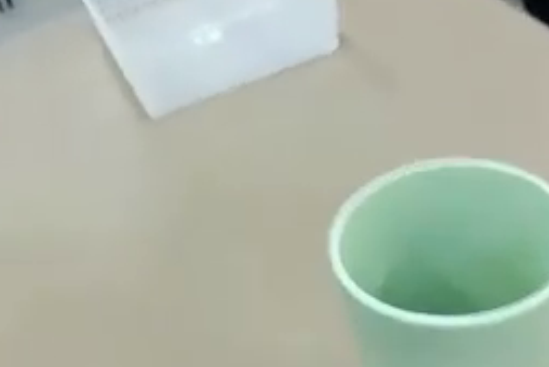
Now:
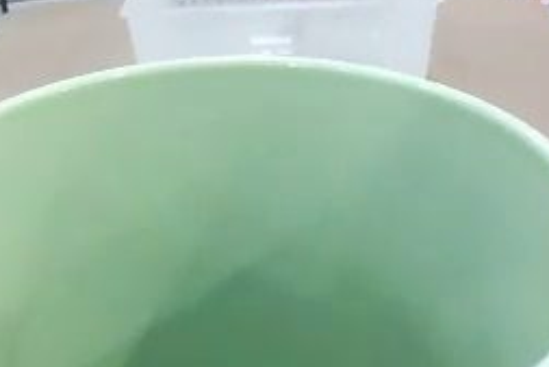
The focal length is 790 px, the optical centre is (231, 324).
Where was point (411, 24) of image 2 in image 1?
[319, 0]
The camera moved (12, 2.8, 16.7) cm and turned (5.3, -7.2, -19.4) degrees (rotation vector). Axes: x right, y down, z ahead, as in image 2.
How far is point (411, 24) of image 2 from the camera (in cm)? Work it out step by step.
In image 1: (319, 0)
Lens distortion: too large to triangulate
Depth: about 48.8 cm
